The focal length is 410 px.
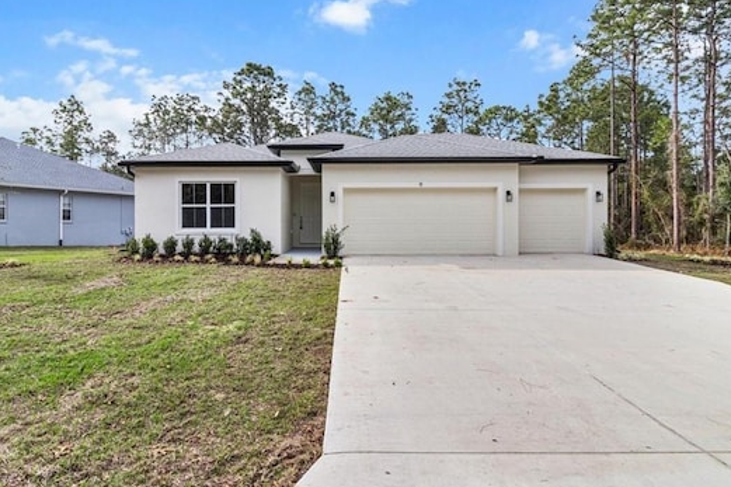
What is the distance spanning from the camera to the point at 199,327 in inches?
207

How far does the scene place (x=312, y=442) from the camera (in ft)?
9.11

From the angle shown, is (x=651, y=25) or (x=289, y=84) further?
(x=289, y=84)

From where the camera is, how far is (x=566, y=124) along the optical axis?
26664 mm

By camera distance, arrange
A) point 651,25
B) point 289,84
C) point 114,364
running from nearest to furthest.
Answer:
point 114,364
point 651,25
point 289,84

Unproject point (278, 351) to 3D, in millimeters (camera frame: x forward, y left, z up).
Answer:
(4449, 925, -1154)

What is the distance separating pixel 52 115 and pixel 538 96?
137 ft

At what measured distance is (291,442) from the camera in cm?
278

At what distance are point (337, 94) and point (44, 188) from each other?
2224cm

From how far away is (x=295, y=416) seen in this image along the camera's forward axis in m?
3.13

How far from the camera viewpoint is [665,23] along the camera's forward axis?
15613mm

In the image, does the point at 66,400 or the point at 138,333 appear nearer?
the point at 66,400

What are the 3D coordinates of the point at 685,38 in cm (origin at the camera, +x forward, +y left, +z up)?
(1650, -1347, 863)

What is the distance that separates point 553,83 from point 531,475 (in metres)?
29.2

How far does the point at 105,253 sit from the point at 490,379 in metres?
14.4

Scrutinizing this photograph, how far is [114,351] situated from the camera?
4.43 m

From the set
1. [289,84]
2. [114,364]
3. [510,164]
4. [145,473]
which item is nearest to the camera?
[145,473]

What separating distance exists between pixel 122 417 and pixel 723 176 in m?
20.4

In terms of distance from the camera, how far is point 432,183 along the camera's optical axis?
41.1 feet

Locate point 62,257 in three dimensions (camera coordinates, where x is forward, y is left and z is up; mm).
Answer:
(12804, 9200, -410)

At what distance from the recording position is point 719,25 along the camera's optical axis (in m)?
15.7

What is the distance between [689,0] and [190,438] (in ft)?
69.9

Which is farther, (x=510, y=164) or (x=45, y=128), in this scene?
(x=45, y=128)
